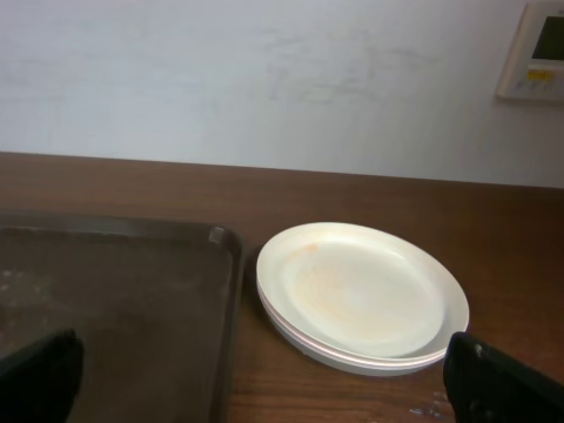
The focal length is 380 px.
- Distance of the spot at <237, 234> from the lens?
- about 44.9 cm
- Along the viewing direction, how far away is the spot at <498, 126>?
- about 61.0 cm
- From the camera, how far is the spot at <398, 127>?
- about 60.5 cm
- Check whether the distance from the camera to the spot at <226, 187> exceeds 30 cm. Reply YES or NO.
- YES
